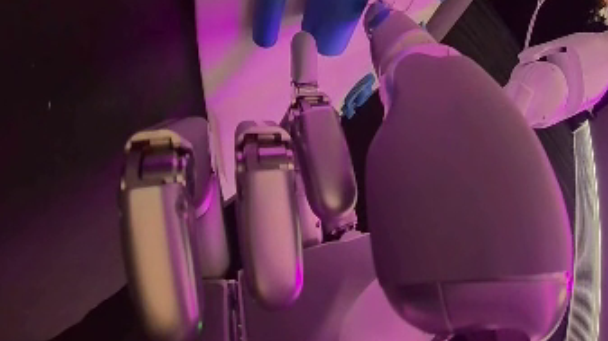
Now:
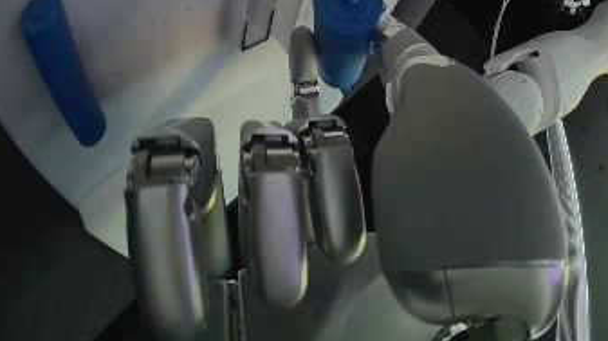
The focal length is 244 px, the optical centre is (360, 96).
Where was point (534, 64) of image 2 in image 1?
[563, 58]
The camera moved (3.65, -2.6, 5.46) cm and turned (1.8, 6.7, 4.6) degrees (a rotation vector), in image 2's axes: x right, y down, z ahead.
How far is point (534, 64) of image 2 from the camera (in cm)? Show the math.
Match in image 1: (563, 58)
Lens distortion: too large to triangulate
Estimated depth: about 29.3 cm
